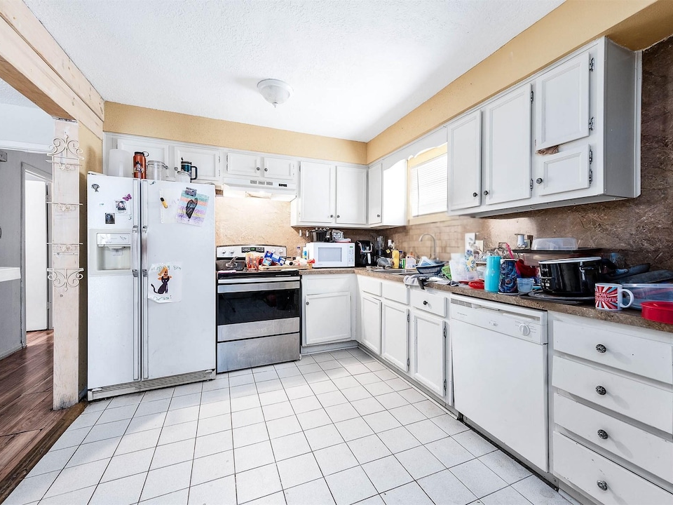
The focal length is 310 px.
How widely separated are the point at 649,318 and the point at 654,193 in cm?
89

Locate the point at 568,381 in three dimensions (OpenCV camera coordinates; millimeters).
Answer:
(1043, 581, 1352)

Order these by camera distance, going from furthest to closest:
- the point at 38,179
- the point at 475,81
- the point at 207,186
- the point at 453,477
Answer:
the point at 38,179, the point at 207,186, the point at 475,81, the point at 453,477

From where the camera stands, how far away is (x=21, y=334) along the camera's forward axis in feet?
11.4

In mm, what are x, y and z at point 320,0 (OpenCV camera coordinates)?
(-84, -1400, 1710)

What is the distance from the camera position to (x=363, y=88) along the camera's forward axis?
2.62 metres

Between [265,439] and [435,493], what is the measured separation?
100 centimetres

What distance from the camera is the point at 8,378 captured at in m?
2.75

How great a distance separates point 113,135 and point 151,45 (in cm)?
119

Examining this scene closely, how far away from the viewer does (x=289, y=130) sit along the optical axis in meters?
3.57

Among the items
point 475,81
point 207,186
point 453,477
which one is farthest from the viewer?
point 207,186

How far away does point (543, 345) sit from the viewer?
1.45 metres

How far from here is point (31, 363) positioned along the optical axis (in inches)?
121

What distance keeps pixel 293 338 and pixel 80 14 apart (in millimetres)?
2841

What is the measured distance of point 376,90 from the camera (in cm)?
265

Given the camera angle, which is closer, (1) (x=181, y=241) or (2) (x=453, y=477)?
(2) (x=453, y=477)

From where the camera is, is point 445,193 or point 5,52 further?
point 445,193

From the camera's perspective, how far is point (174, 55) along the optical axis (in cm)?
224

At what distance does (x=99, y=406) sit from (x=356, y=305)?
2331mm

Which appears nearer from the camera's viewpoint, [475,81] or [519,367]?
[519,367]

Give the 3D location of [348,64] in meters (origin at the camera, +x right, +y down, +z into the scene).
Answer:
(0.10, -1.40, 2.29)

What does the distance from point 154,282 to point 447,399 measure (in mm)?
2410

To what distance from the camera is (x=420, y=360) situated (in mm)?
2366
